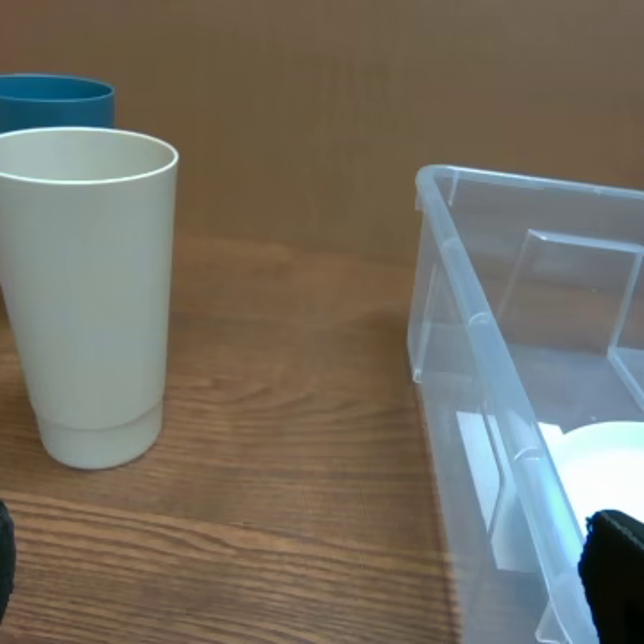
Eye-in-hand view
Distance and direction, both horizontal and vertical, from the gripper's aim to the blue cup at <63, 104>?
left by 14.5 centimetres, then up by 3.7 centimetres
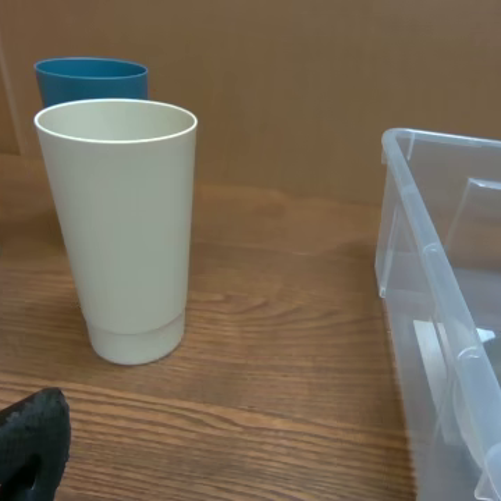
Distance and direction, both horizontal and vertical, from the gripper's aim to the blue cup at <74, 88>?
left by 16.9 centimetres, then up by 3.3 centimetres
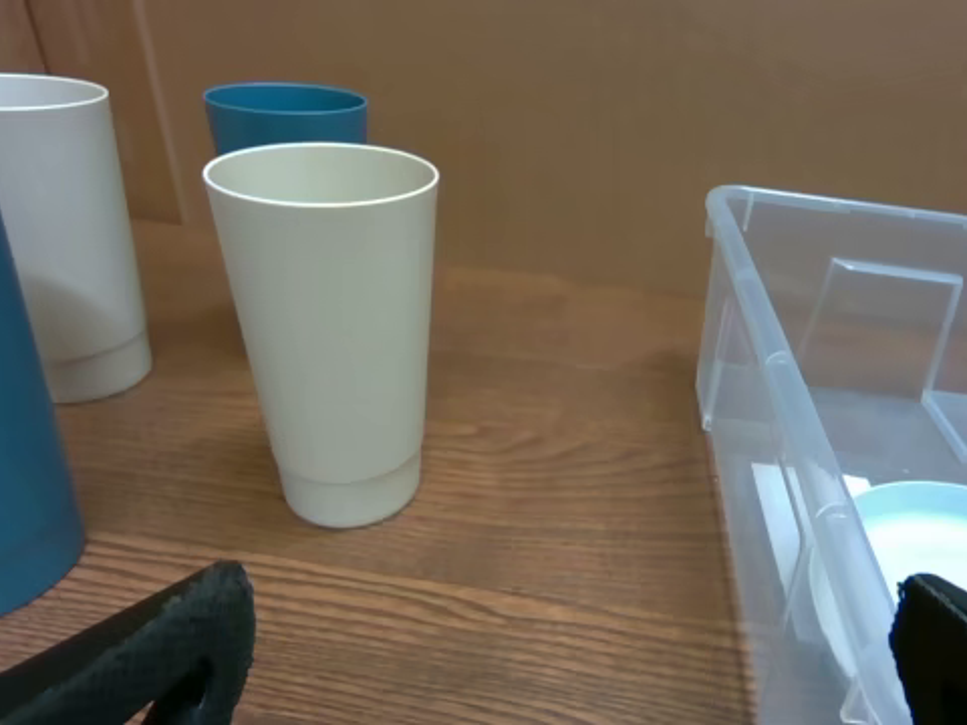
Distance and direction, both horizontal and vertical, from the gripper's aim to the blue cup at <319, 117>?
left by 14.0 centimetres, then up by 3.7 centimetres
